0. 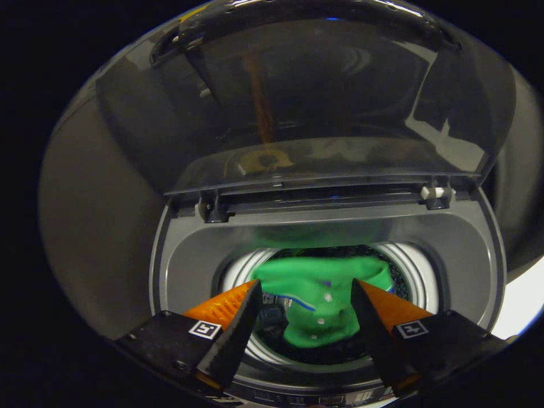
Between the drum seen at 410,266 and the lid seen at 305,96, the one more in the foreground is the lid.
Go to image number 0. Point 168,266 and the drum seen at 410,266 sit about 28.5 centimetres from each other.
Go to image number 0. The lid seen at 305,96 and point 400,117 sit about 6.4 centimetres from each other.
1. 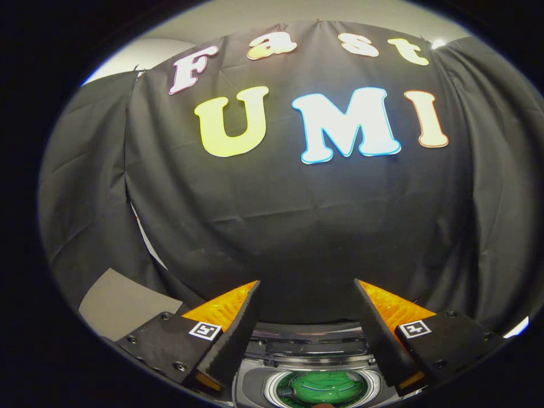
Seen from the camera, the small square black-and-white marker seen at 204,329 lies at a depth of 6.7 centimetres.
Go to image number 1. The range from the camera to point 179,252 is 87.1 centimetres.
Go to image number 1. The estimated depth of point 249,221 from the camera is 76.0 centimetres.
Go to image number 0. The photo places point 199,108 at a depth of 10.4 centimetres.
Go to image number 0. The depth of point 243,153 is 13.8 centimetres.
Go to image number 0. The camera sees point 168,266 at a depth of 17.2 centimetres.
